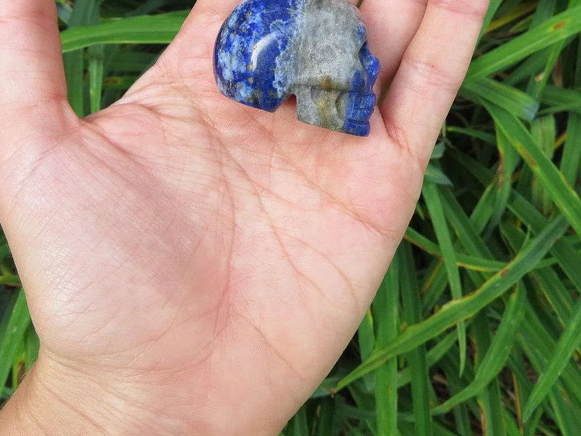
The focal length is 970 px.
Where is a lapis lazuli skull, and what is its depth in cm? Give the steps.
Position in the image: (299, 56)
Opposite edges: (225, 20), (376, 98)
Span in the image = √((376 − 225)² + (98 − 20)²) = 170 px
Physical span ≈ 3.9 cm
Depth = focal length × physical span / span in the image = 970 × 3.9 / 170 = 22.3 cm
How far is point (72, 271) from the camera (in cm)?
20.4
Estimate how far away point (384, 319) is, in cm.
24.4
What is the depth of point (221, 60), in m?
0.224
